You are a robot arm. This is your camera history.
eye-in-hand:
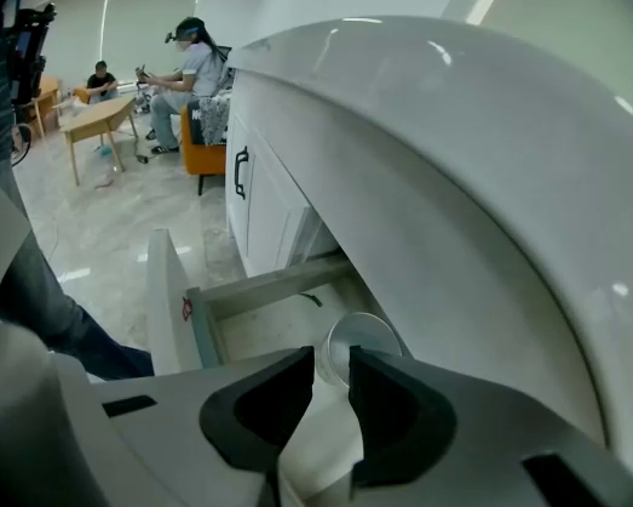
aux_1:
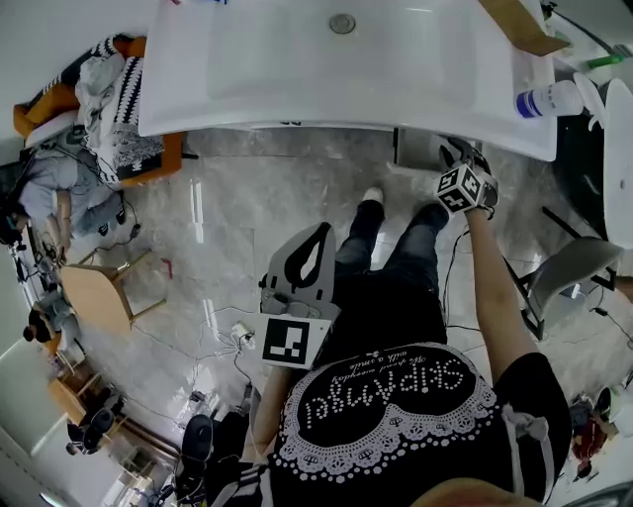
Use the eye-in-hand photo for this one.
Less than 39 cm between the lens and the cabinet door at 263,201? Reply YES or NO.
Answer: YES
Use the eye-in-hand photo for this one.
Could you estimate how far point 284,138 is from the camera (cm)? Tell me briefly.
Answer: That's 19.9 cm.
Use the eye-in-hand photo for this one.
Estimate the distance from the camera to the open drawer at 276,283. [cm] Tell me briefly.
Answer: It's 20.2 cm away.
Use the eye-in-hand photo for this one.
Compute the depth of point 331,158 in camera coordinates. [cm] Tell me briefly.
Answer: Estimated at 13.4 cm.
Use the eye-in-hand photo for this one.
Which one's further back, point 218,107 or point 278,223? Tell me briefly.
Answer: Looks like point 218,107.
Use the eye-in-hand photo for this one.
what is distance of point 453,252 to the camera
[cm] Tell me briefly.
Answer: Roughly 6.9 cm from the viewpoint.
